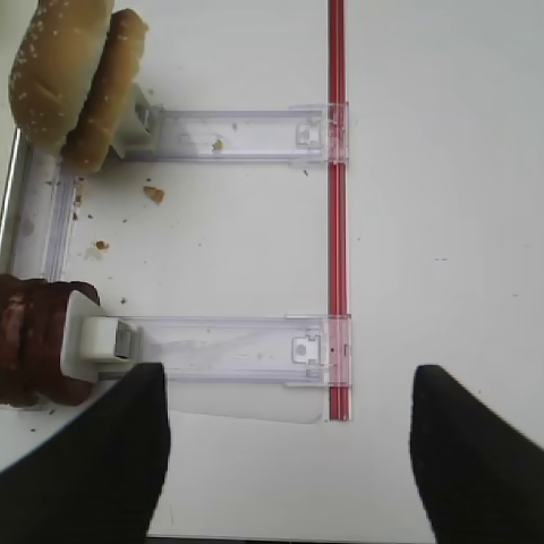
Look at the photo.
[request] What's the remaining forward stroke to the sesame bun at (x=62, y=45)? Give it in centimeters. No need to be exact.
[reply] The sesame bun at (x=62, y=45) is 16 centimeters ahead.
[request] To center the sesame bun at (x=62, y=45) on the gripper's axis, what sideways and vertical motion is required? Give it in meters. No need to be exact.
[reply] It's 0.10 meters to the left and 0.07 meters up in the gripper's frame.
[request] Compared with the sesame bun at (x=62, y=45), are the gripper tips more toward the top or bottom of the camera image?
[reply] The gripper tips are closer to the bottom edge than the sesame bun at (x=62, y=45).
